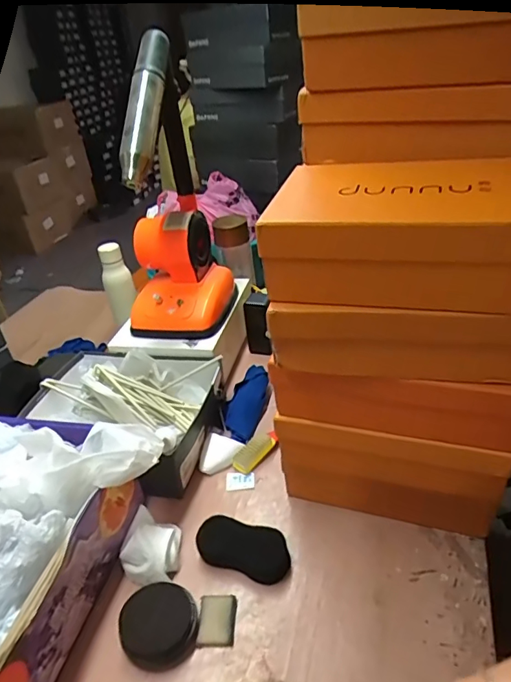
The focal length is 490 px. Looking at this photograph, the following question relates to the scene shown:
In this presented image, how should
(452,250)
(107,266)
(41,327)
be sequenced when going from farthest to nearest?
(41,327), (107,266), (452,250)

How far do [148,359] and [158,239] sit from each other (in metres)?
0.231

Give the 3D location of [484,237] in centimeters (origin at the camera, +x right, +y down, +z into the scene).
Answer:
(19.8, -8.9, 42.3)

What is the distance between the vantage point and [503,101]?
0.541 m

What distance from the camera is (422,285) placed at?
0.477 meters

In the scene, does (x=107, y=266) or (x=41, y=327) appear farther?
(x=41, y=327)

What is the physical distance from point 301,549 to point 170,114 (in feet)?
2.394

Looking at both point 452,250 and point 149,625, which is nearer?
point 452,250

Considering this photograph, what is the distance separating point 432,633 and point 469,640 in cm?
4.0

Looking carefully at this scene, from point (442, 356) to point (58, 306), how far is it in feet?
3.315

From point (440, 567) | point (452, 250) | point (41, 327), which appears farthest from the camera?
point (41, 327)

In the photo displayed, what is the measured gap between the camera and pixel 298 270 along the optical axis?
502 millimetres

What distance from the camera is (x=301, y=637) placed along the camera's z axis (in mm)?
585

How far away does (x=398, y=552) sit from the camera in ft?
2.165

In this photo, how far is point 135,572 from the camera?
0.660 m

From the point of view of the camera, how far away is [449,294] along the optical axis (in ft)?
1.549

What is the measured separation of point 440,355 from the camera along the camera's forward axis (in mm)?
512

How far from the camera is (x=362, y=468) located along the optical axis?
2.121 feet

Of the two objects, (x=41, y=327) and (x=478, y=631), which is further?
(x=41, y=327)

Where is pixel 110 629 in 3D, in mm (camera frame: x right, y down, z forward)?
(-183, 365, 619)

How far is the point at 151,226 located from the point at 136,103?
22.2 cm

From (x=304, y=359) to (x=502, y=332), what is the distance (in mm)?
203

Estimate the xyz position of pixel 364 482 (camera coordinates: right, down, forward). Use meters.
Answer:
(0.148, 0.192, 0.665)
